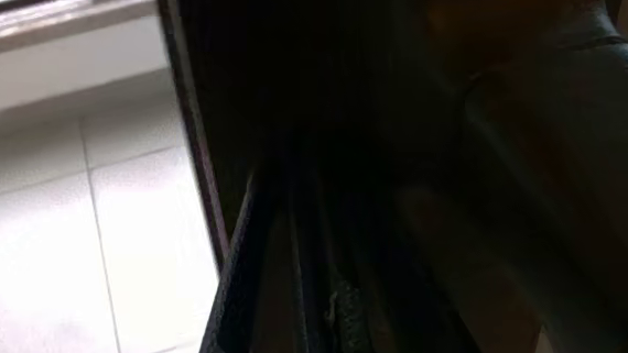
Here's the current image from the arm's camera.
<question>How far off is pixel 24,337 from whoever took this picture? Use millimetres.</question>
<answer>I'd say 1474 millimetres.</answer>
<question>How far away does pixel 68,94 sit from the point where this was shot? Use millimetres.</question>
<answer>Depth: 2094 millimetres.</answer>
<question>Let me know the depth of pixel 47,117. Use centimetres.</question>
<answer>That's 205.2 centimetres.</answer>
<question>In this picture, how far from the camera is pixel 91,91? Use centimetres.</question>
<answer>212.4 centimetres from the camera.</answer>
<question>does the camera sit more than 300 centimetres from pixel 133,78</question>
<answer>No.</answer>
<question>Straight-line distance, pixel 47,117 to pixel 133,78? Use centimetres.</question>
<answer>Just about 28.6 centimetres.</answer>
